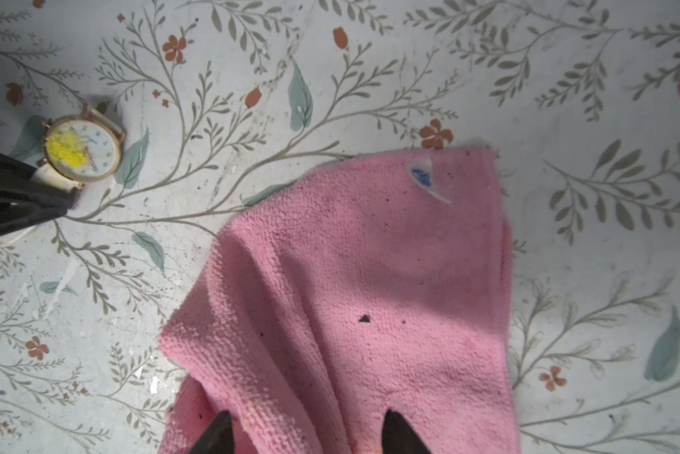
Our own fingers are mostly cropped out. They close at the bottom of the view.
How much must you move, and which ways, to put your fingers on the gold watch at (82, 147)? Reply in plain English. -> 11.9 centimeters left, 6.6 centimeters up and 9.7 centimeters forward, gripper frame.
